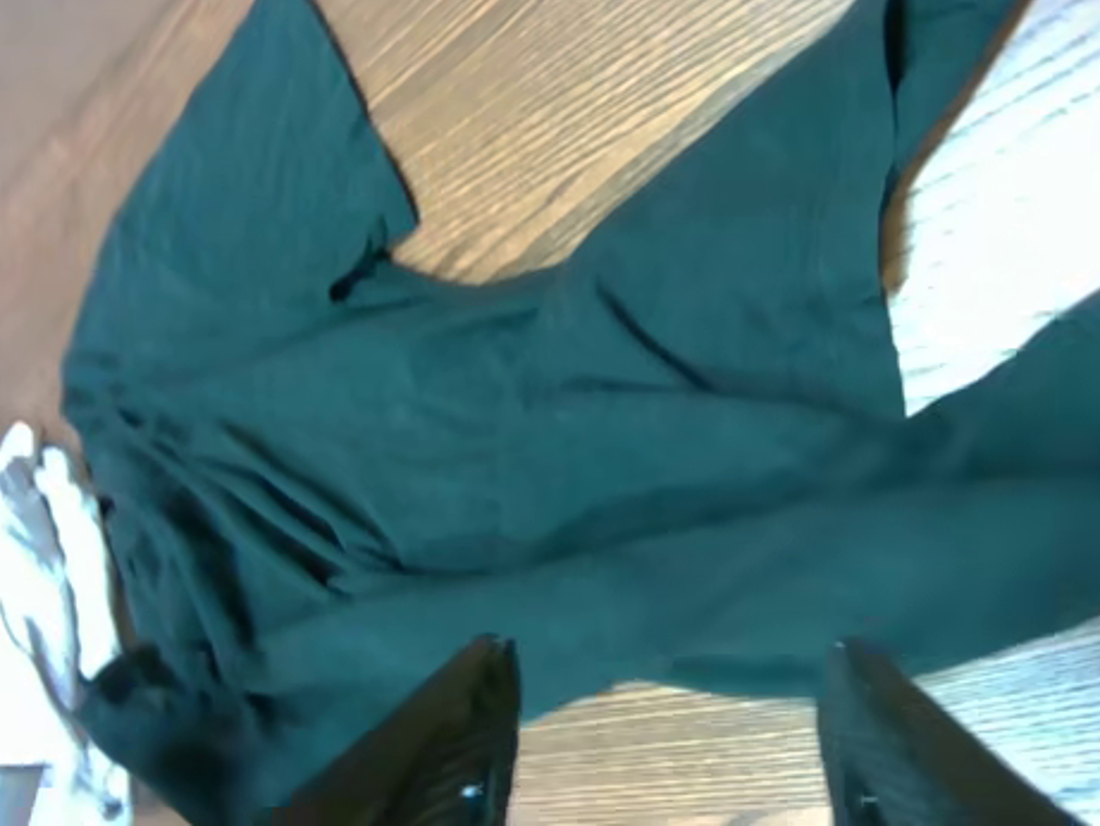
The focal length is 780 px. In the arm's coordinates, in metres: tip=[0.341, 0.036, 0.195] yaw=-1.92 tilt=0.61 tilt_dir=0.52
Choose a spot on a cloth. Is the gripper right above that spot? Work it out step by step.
Cloth: at (590, 457)
Going straight down, the gripper lands at: (939, 470)
Gap right in the image: about -0.151 m
Gap up in the image: about -0.006 m
Image right, in the arm's axes = (cos(yaw), sin(yaw)) = (cos(-1.92), sin(-1.92)) = (-0.342, -0.940)
Image up, in the arm's axes = (-sin(yaw), cos(yaw)) = (0.940, -0.342)
Move = gap right * image right + gap up * image up = -0.151 * (-0.342, -0.940) + (-0.006) * (0.940, -0.342) = (0.046, 0.144) m
New position = tip + move = (0.341, 0.036) + (0.046, 0.144) = (0.387, 0.180) m
Distance to move = sqrt(0.046^2 + 0.144^2) = 0.151 m
Lined up (within 0.02 m)? 0.151 >= 0.02, so no
